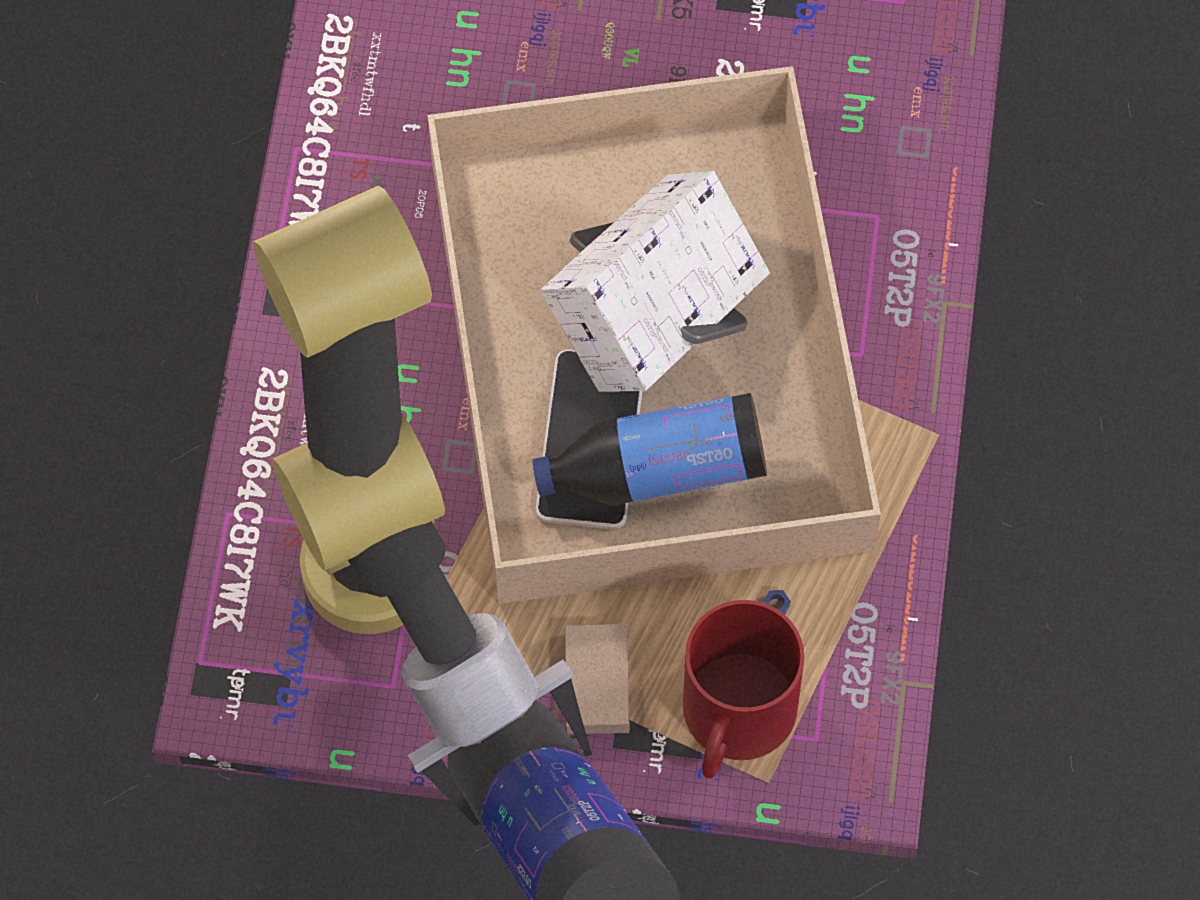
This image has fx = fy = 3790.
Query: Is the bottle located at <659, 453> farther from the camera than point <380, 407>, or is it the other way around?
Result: bottle located at <659, 453>
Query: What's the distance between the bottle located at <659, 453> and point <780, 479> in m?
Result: 0.13
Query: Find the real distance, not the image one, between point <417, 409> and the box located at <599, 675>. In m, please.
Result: 0.28
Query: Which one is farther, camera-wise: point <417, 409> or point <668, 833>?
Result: point <668, 833>
